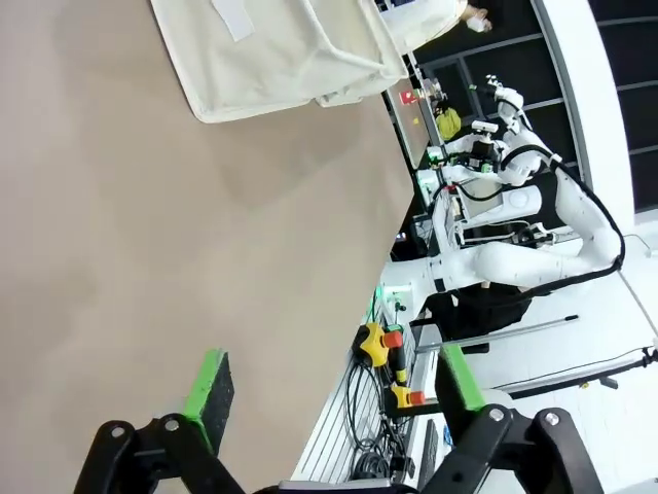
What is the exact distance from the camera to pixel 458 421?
0.112 metres

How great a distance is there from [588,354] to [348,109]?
2.760 m

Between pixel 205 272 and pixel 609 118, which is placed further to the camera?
pixel 609 118

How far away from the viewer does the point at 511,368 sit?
264.1 cm

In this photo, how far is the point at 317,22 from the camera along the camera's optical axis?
0.819 feet

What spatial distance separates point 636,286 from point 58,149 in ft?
12.720

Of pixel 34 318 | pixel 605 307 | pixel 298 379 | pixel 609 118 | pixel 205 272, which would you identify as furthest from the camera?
pixel 609 118

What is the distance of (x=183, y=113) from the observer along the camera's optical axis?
0.971ft

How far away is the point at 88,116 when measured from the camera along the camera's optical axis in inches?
8.12

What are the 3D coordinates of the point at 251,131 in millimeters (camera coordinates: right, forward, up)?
(-84, 388, 133)

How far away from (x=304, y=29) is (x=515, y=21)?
4.470 meters

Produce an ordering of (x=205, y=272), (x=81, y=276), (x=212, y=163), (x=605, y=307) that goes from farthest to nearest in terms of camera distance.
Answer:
(x=605, y=307) > (x=212, y=163) > (x=205, y=272) > (x=81, y=276)

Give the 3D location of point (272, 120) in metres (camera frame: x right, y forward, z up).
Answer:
(-0.067, 0.434, 0.162)

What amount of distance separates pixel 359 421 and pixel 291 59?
73.8 cm

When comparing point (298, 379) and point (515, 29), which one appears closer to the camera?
point (298, 379)

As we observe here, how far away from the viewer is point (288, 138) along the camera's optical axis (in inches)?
18.18

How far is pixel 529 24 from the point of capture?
126.91 inches

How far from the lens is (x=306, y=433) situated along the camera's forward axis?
356 millimetres

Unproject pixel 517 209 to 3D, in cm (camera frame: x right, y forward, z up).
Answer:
(210.8, 374.3, 48.2)

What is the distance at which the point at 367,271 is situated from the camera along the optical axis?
61.1 centimetres

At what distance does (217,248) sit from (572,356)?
118.63 inches

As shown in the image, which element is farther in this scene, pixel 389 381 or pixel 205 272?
pixel 389 381

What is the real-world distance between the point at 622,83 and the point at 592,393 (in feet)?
11.228
